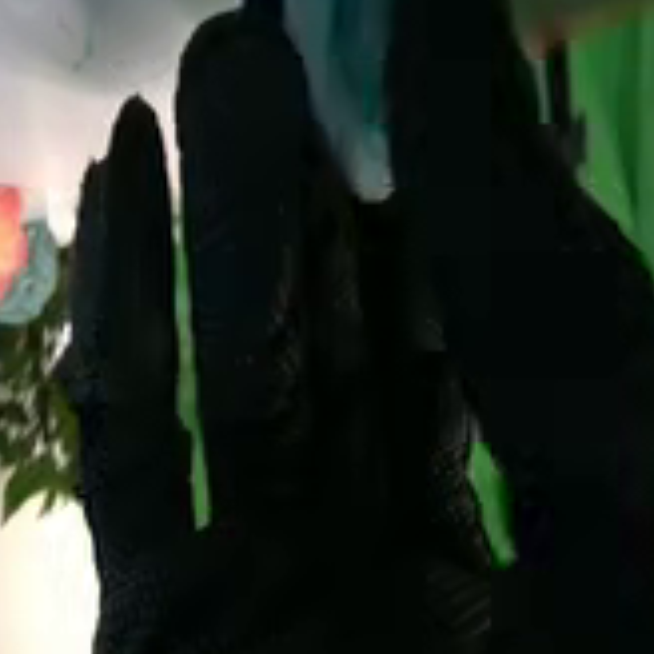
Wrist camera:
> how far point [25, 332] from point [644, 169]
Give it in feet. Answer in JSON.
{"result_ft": 10.0}
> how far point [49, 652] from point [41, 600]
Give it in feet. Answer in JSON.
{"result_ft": 0.7}
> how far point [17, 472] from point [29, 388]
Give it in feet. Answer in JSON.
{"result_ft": 1.0}
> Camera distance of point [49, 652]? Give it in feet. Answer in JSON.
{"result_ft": 9.6}
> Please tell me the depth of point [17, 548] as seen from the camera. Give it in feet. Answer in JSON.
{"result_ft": 9.0}
